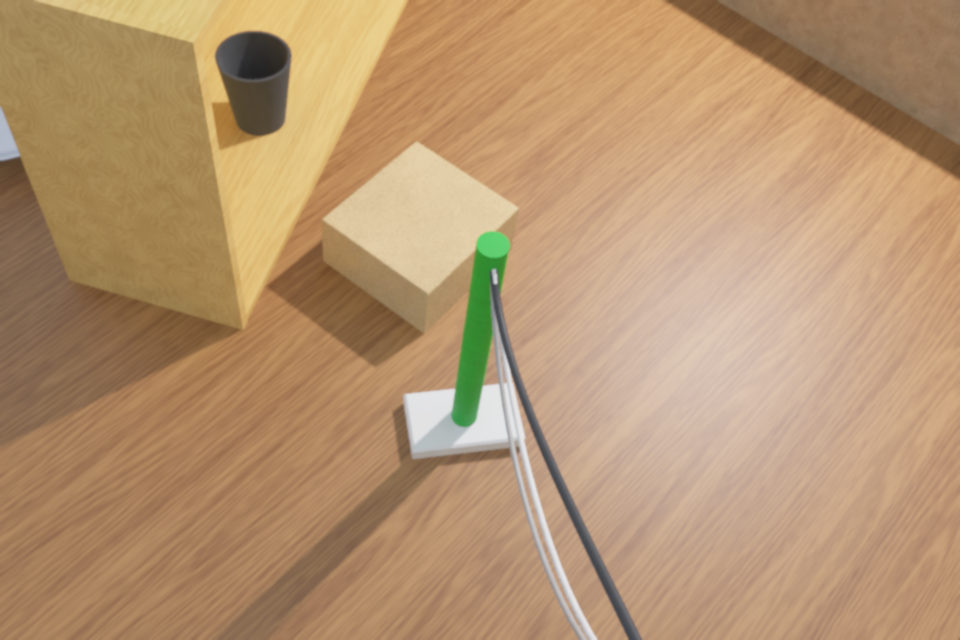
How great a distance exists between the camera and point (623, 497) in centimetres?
80.8

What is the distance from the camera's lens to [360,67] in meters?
1.042

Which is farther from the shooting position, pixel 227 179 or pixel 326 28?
pixel 326 28

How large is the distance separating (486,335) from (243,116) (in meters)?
0.390

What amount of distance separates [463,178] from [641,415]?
259 millimetres

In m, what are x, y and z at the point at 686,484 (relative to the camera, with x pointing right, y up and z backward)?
(0.166, -0.132, -0.820)

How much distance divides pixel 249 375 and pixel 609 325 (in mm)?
313

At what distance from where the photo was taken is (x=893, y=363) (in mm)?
907

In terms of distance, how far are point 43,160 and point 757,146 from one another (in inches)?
26.65

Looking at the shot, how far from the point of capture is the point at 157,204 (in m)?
0.750

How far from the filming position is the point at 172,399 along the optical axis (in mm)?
819

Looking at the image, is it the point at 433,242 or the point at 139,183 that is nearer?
the point at 139,183

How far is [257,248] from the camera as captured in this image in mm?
900

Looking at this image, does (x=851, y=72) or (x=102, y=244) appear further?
(x=851, y=72)

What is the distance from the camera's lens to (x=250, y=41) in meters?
0.949

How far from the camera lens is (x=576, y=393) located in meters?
0.858

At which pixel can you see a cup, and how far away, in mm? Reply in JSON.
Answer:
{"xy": [260, 96], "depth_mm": 925}

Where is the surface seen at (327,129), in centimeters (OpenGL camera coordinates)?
(-14.8, 18.5, -98.9)
